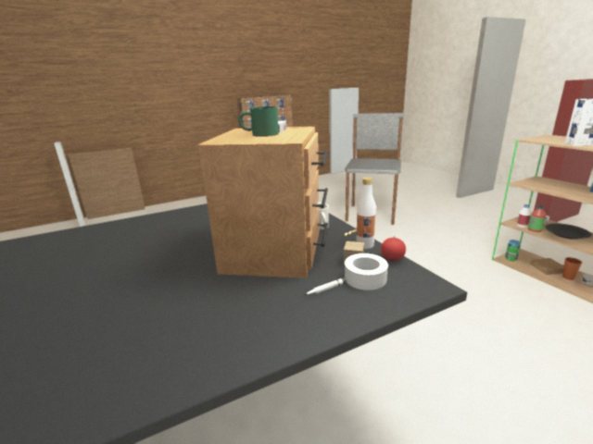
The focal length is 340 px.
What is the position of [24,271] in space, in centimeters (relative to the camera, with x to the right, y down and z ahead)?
(-85.9, 15.6, 107.1)

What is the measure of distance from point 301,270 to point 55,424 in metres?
0.610

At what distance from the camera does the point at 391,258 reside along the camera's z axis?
1.016 metres

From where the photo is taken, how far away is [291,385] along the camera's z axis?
1362mm

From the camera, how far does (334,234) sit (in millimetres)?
1237

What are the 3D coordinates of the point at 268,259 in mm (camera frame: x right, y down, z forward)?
(-80, 107, 965)

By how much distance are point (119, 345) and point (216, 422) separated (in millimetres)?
668

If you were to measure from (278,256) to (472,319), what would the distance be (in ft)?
4.060

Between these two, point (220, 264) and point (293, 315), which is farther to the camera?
point (220, 264)

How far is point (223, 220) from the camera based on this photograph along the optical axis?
0.938 meters

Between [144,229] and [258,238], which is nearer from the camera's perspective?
[258,238]

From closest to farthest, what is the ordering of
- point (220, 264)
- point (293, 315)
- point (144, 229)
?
point (293, 315)
point (220, 264)
point (144, 229)

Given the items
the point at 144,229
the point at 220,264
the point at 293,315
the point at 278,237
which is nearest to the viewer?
the point at 293,315

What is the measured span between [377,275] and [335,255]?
0.217 metres

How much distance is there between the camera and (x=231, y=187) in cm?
89.6

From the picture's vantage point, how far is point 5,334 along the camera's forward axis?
0.794 meters

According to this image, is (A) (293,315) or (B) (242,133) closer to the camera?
(A) (293,315)

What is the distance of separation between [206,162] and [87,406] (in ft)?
1.882

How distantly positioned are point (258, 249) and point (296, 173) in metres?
0.247

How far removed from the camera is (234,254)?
97.5 centimetres

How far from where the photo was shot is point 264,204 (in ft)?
2.958

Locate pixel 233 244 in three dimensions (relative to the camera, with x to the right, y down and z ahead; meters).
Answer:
(-0.180, 0.064, 0.963)

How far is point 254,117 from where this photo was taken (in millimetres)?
941
